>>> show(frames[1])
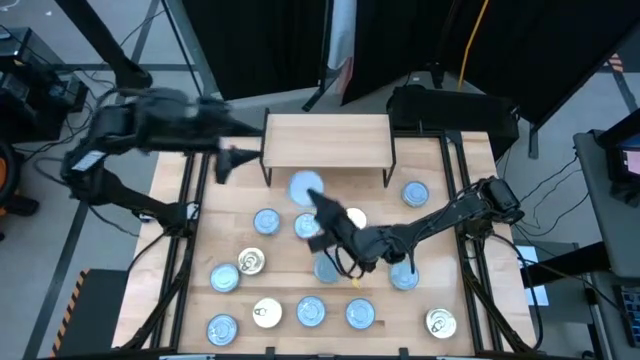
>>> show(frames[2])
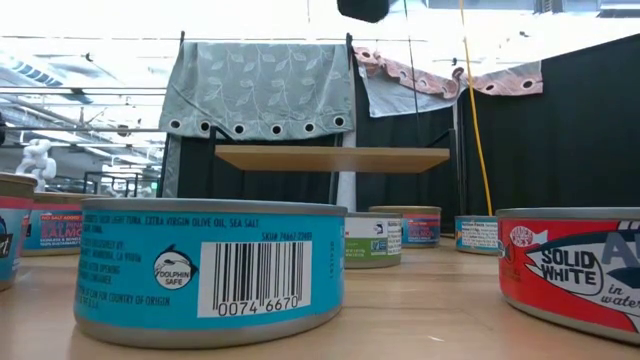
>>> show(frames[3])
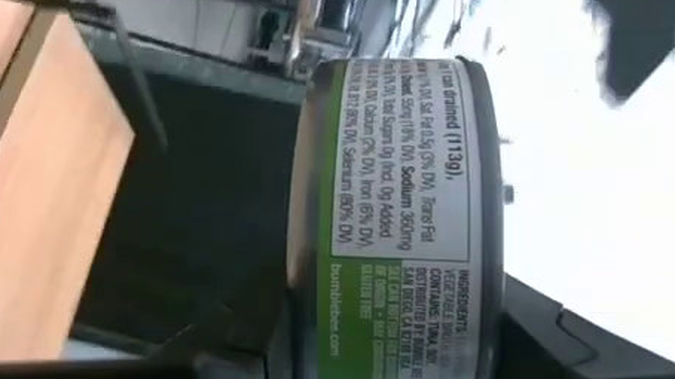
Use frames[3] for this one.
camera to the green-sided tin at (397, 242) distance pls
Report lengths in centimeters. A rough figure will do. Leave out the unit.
7
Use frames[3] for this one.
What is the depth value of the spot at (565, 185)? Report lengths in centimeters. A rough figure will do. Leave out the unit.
263
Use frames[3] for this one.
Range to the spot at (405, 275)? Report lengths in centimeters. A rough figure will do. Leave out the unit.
7
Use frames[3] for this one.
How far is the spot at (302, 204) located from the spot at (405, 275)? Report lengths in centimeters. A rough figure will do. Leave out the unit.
2
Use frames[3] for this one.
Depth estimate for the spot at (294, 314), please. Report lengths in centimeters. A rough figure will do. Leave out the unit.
8
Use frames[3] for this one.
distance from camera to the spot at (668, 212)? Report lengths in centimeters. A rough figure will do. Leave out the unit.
231
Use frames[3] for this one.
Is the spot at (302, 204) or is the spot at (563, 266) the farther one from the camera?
spot at (563, 266)
